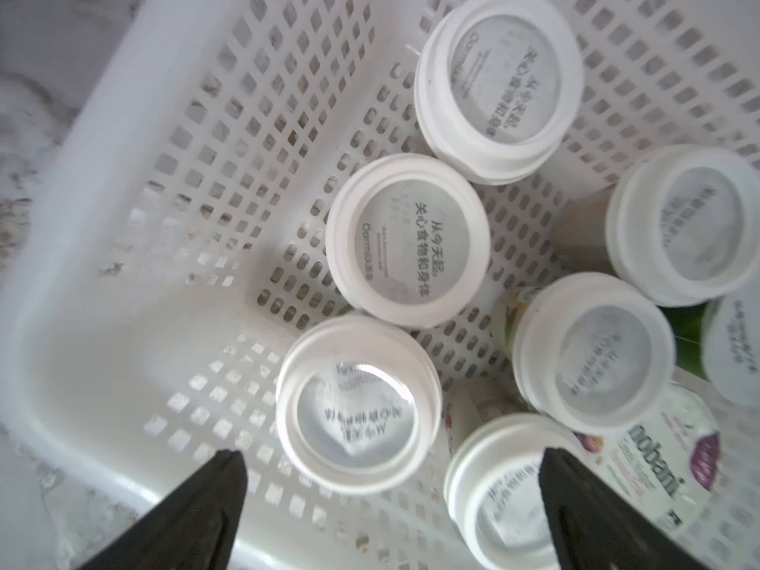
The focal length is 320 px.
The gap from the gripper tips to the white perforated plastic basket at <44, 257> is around 4.8 in.
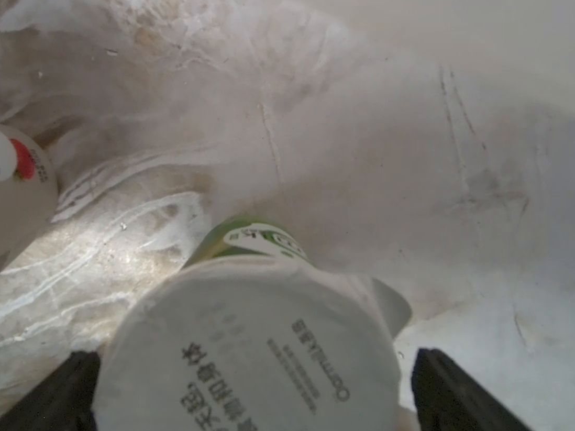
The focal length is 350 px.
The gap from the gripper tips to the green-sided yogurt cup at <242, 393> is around 0.6 in.
